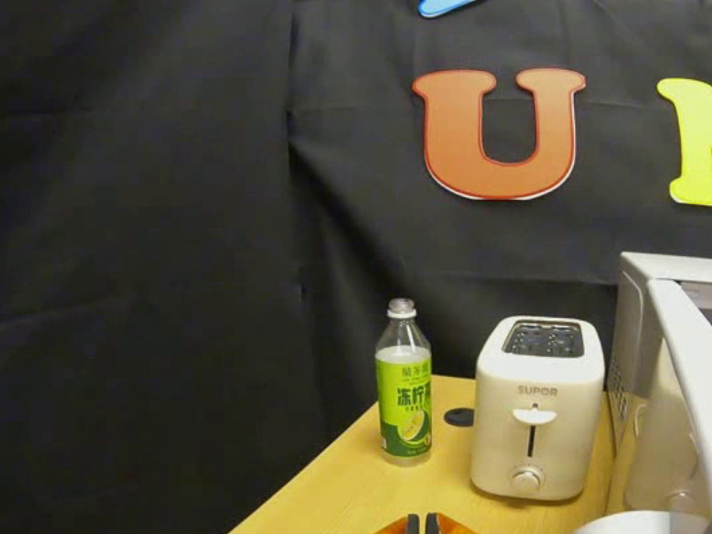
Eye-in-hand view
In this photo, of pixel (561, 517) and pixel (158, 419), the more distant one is pixel (158, 419).
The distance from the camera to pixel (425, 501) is 35.3cm.
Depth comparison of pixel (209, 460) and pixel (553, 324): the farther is pixel (209, 460).
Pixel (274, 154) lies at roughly 77.3cm from the camera.
